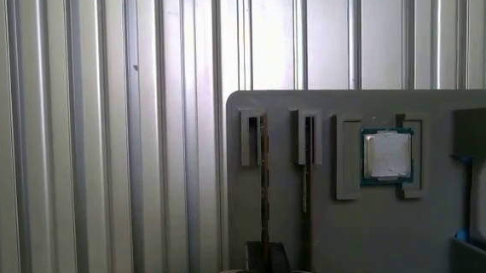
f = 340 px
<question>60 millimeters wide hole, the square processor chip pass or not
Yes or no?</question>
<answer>yes</answer>
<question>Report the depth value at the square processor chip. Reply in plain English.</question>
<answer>Roughly 223 millimeters from the viewpoint.</answer>
